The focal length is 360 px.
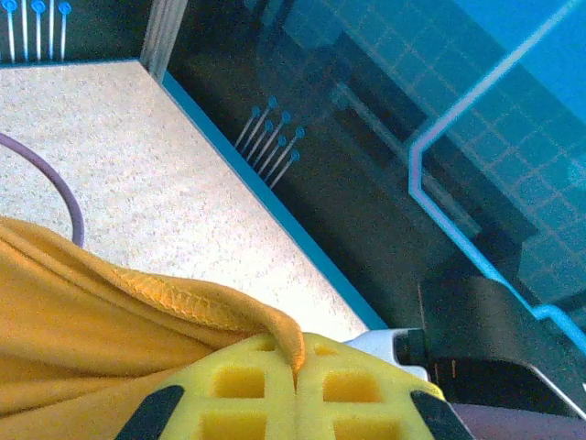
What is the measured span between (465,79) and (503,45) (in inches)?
1.97

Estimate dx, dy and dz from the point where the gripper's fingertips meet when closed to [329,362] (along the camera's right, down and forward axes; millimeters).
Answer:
(6, -5, -21)

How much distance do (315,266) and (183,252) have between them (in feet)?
0.76

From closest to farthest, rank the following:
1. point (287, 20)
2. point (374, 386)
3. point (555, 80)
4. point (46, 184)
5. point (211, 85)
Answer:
point (374, 386) < point (555, 80) < point (46, 184) < point (287, 20) < point (211, 85)

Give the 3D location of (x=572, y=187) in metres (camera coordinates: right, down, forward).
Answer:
(0.326, -0.037, 0.411)

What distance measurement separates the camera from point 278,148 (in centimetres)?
64.4

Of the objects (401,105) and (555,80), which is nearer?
(555,80)

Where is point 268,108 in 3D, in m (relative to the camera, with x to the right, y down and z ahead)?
(-0.042, -0.194, 0.624)

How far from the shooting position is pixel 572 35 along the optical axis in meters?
0.36

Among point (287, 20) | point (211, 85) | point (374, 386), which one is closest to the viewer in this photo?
point (374, 386)

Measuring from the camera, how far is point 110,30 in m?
0.63

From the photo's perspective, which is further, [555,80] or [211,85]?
[211,85]

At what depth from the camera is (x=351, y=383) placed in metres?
0.07

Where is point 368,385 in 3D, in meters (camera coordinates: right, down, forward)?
(0.015, 0.033, 0.070)

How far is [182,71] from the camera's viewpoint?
0.71m

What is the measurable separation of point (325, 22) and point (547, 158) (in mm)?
342

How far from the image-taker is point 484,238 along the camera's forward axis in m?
0.49

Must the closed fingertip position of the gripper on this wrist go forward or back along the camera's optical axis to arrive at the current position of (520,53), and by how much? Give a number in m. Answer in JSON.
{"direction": "forward", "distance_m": 0.300}

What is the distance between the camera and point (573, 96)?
1.248 ft

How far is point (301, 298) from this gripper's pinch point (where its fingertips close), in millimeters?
489

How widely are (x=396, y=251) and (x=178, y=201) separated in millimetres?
359

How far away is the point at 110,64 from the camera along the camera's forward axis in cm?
65.0

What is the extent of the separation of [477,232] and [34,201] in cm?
58.7

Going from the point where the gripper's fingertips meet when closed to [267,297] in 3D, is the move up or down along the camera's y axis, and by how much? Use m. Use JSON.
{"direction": "down", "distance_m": 0.084}

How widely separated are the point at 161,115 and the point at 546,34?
1.887 feet

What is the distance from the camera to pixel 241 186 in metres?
0.65

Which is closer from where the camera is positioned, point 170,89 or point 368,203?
point 368,203
